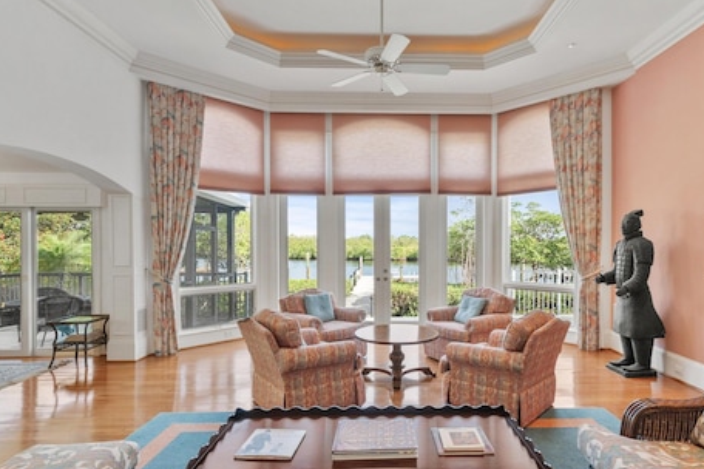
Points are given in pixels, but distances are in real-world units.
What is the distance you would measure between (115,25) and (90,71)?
1.80 feet

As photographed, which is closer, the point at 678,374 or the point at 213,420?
the point at 213,420

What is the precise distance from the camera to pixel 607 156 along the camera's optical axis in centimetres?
579

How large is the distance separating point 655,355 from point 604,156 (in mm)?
2572

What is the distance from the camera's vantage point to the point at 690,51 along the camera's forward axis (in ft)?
14.3

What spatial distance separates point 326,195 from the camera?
6.89 m

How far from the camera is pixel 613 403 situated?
3764 millimetres

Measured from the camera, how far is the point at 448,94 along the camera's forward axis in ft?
21.9

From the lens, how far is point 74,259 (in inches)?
243

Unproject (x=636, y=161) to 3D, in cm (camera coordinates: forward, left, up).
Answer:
(527, -341, 87)

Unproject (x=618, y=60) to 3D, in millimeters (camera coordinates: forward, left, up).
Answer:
(5373, -3190, 2066)

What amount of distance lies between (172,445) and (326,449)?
1.79 m

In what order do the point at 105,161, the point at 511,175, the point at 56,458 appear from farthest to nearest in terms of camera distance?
1. the point at 511,175
2. the point at 105,161
3. the point at 56,458

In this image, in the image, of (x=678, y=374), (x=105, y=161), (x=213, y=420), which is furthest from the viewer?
(x=105, y=161)

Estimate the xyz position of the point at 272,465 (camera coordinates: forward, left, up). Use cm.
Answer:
(185, 32, -94)

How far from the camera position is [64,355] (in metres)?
6.05

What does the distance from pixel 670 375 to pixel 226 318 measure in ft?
18.7

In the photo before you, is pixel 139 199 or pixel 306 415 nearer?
pixel 306 415

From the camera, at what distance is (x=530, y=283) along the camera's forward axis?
655 cm

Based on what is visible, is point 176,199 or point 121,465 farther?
point 176,199

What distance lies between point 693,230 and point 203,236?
5912 millimetres

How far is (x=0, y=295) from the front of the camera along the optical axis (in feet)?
20.4

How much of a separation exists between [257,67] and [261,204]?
6.22ft
